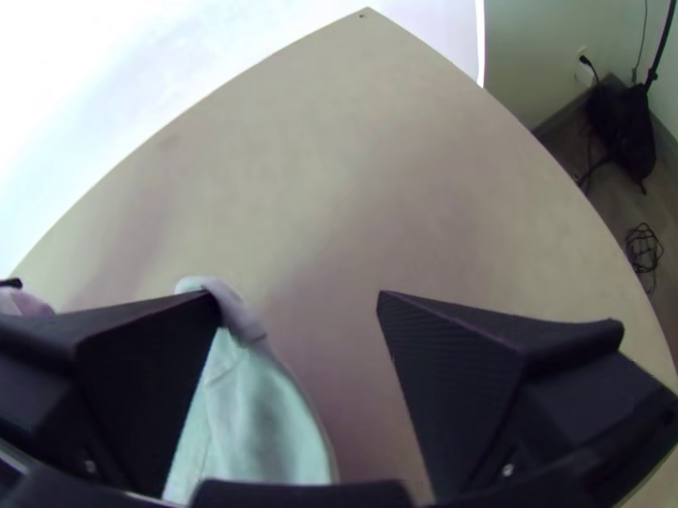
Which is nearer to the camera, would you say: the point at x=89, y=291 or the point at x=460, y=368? point at x=460, y=368
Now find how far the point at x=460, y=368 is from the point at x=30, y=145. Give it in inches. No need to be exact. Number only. 21
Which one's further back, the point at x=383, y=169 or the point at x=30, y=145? point at x=30, y=145
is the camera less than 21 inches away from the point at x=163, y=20 Yes.
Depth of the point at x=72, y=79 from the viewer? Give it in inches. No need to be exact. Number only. 10
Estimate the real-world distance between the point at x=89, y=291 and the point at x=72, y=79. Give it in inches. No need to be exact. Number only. 11
